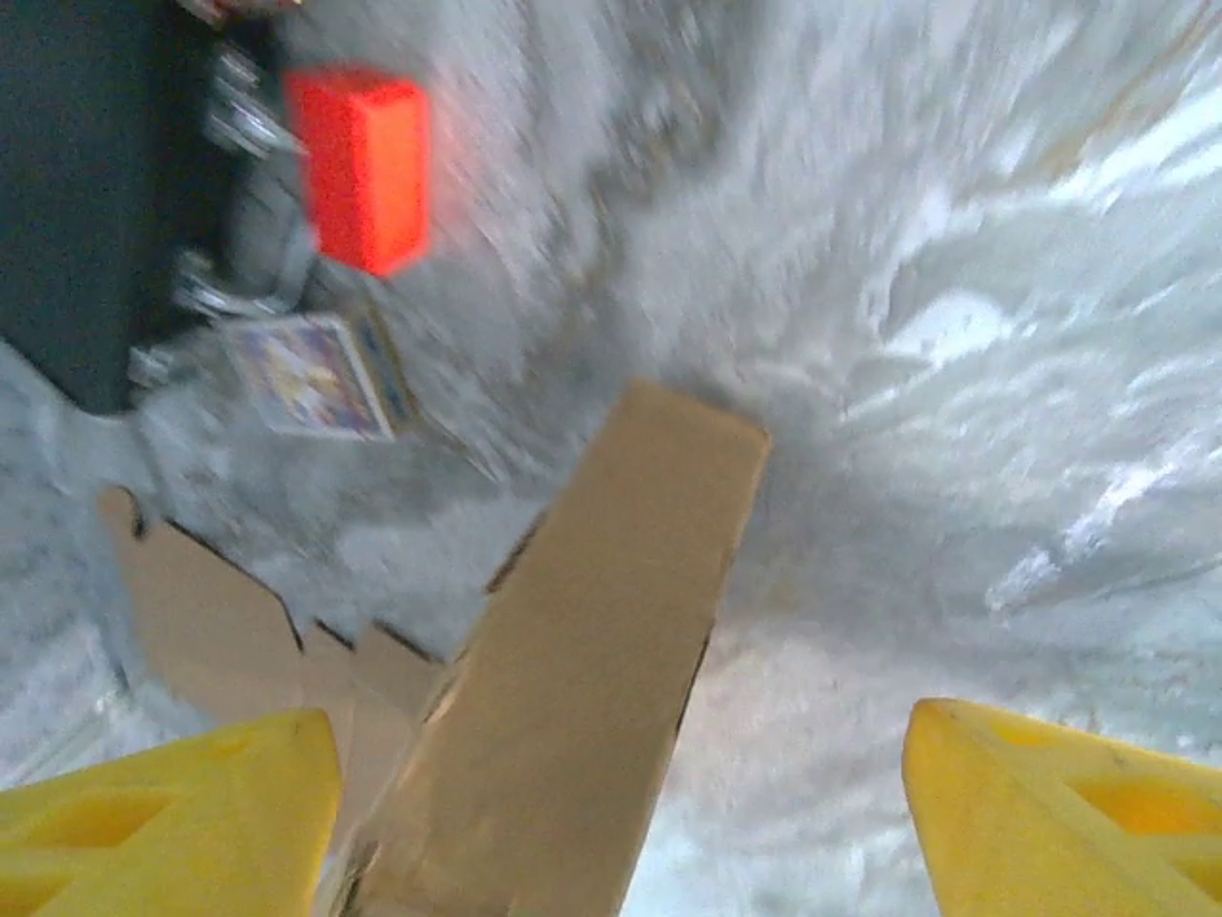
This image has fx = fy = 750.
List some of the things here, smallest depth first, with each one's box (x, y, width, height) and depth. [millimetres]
torn cardboard piece: [349, 382, 420, 535]; 152 mm
red box: [288, 67, 142, 210]; 234 mm
torn cardboard piece: [99, 489, 344, 363]; 630 mm

